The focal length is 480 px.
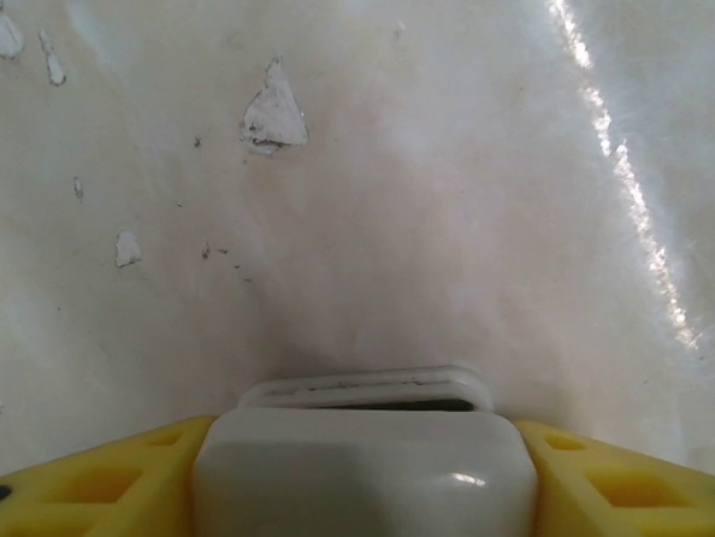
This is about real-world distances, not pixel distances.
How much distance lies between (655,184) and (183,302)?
0.095 m

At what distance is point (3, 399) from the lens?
0.369 ft

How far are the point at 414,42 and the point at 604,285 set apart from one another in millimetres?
57

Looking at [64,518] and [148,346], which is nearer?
[64,518]

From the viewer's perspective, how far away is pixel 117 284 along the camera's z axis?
0.102 meters

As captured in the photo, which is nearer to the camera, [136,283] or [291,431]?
[291,431]

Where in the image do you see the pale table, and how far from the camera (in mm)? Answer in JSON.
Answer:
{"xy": [441, 194], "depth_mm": 89}

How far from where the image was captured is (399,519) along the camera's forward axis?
0.231 feet

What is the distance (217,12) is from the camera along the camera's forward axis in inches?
3.47

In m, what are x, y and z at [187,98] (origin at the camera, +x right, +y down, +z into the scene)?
(-0.033, -0.033, 0.092)

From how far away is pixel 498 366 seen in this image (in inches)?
3.73

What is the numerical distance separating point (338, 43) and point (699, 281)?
3.13 inches

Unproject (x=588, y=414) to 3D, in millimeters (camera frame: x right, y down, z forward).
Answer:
(46, 29, 94)

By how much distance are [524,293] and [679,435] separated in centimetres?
4.3

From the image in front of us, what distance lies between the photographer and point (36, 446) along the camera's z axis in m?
0.114

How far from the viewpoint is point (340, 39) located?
0.086 metres

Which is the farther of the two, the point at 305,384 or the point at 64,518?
the point at 305,384

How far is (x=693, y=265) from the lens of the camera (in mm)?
86
